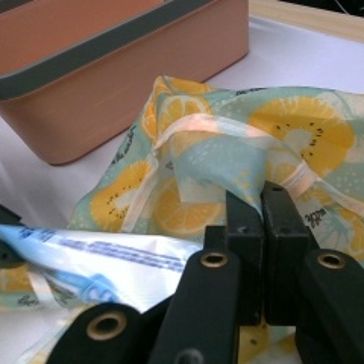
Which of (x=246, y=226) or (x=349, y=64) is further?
(x=349, y=64)

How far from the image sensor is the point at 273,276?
7.8 centimetres

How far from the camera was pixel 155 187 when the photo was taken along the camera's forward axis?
0.592 feet

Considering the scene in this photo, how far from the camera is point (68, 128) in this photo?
274 millimetres

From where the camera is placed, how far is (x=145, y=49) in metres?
0.274

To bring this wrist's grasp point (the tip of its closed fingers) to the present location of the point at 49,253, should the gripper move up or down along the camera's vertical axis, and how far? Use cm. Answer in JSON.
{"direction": "down", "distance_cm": 2.9}

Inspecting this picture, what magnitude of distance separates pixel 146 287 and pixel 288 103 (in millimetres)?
113

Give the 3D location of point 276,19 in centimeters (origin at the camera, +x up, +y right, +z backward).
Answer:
(22.8, 13.3, -44.7)

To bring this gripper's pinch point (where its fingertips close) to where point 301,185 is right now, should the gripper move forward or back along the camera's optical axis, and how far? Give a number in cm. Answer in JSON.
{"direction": "forward", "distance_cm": 3.5}

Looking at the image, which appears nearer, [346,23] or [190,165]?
[190,165]

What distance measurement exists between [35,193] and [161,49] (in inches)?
6.26

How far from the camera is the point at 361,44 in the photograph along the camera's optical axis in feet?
1.139

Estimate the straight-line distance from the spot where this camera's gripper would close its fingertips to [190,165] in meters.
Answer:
0.038

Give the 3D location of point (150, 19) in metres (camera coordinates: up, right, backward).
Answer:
(0.126, -0.023, -0.257)

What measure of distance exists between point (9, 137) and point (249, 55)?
0.268 metres

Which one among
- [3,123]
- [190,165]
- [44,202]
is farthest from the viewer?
[3,123]

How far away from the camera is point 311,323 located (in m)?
0.066

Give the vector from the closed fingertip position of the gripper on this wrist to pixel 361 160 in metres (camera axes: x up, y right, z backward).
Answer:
(0.019, 0.065, -0.040)

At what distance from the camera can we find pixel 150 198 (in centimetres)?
18.3

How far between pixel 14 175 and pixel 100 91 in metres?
0.111

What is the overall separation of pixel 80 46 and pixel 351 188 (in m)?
0.199

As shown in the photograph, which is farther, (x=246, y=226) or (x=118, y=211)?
(x=118, y=211)

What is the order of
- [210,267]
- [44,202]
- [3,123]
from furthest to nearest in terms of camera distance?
[3,123] > [44,202] > [210,267]

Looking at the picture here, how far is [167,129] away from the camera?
16.2 centimetres

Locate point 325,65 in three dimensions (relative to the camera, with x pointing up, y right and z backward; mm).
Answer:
(123, 152, -332)

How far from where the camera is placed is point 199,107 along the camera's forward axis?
14.7cm

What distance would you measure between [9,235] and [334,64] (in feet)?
1.077
